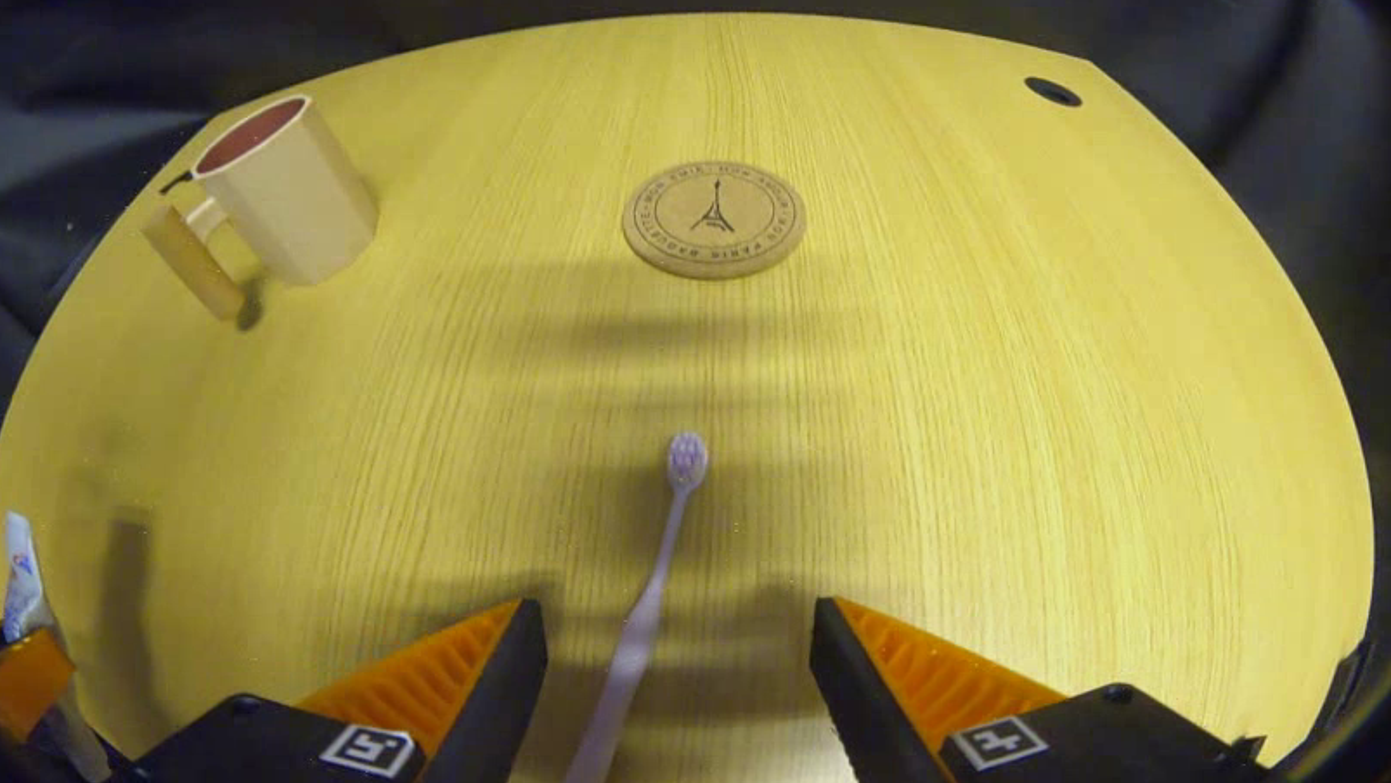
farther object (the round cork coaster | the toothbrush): The round cork coaster.
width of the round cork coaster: 8.9 cm.
